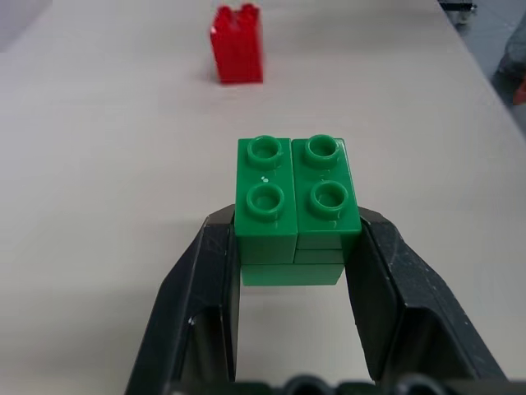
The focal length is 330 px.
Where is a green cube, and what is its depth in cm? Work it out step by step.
Location: (296, 206)
Edge pixels: (236, 210), (358, 210)
Span in the image = 358 - 236 = 122 px
True span: about 3.2 cm
Distance = focal length * true span / span in the image = 330 * 3.2 / 122 = 8.7 cm
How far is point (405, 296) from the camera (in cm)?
6.2
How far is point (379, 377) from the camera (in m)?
0.07
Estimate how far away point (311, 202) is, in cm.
8.2
